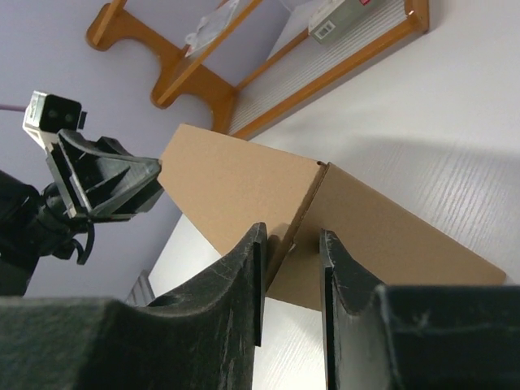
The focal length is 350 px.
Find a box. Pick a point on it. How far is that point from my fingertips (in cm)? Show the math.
Where the fingertips would meet: at (298, 237), depth: about 14.9 cm
Box: at (237, 183), depth: about 20.3 cm
Ahead = object depth - fingertip depth = 20.3 - 14.9 = 5.4 cm
Right of the fingertips: about -3.7 cm
Down from the fingertips: about -2.4 cm
Straight-line distance = sqrt(ahead^2 + right^2 + down^2) = sqrt(5.4^2 + (-3.7)^2 + (-2.4)^2) = 7.0 cm
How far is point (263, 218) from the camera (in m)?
0.164
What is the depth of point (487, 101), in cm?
32.1
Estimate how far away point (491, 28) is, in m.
0.353
